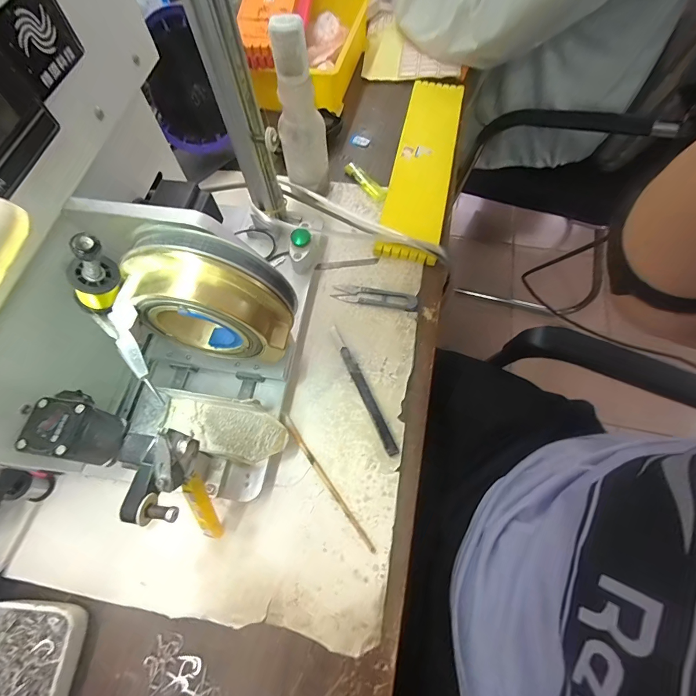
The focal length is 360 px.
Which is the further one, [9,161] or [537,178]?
[537,178]

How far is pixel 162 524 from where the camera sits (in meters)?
0.336

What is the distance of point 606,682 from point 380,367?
28.6cm

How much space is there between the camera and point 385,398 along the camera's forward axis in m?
0.381

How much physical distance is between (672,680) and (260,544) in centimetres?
29.8

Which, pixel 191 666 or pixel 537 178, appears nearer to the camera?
pixel 191 666

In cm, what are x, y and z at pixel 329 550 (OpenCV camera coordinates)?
(-1.7, 18.3, 32.4)

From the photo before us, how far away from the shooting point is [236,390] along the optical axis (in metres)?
0.371

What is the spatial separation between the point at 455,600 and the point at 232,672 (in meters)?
0.222

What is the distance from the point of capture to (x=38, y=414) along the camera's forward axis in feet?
0.894

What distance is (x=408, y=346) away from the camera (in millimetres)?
403

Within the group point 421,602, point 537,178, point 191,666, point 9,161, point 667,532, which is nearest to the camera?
point 9,161

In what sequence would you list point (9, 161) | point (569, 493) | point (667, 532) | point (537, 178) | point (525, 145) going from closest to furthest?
point (9, 161) → point (667, 532) → point (569, 493) → point (525, 145) → point (537, 178)

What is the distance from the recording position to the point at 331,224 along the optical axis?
46.1 centimetres

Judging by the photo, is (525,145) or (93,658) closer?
(93,658)

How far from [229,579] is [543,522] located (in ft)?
0.947

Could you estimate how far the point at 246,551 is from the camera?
0.324 meters

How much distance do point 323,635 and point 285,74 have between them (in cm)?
52.4

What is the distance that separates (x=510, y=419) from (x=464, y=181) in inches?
25.12

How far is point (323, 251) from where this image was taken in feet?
1.522

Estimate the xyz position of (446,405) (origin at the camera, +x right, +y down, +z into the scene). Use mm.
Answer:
(120, 71, 438)

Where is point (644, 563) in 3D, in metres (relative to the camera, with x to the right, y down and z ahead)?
(0.210, 0.153, 0.254)

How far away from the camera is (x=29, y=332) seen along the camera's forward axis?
0.314 m
